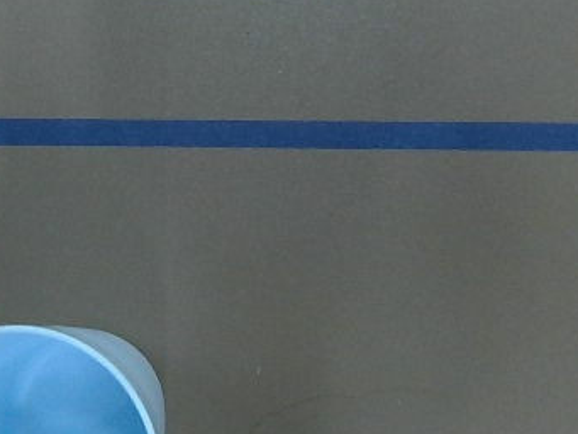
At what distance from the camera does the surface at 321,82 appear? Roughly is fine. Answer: 286 millimeters
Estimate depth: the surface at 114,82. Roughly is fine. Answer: 284 millimeters
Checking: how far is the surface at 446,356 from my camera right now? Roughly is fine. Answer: 285 millimeters
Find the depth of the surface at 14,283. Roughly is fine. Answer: 280 millimeters
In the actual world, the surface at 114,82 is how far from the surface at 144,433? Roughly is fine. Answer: 128 millimeters
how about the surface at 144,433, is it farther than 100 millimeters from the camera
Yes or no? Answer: yes
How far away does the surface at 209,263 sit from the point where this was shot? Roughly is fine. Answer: 283 millimeters
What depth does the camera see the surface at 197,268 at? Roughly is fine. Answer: 283 millimeters
